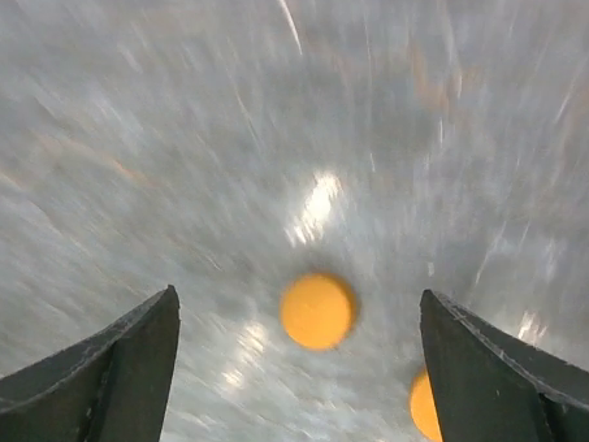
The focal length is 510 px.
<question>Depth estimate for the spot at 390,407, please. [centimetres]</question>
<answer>around 26.3 centimeters</answer>
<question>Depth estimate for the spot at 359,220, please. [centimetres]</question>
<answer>around 27.0 centimeters</answer>
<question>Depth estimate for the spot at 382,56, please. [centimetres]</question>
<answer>around 26.8 centimeters</answer>
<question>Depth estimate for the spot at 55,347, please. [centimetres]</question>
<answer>around 32.6 centimeters</answer>
